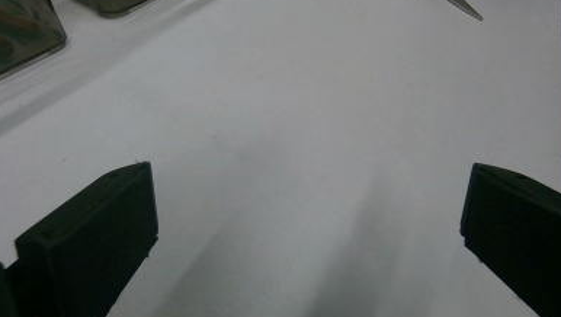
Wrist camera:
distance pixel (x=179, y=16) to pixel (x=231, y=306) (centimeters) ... 18
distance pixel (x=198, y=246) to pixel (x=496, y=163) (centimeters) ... 16
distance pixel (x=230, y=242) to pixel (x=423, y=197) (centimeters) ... 9
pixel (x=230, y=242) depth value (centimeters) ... 12
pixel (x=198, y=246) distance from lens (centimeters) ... 12
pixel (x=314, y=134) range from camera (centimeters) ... 16
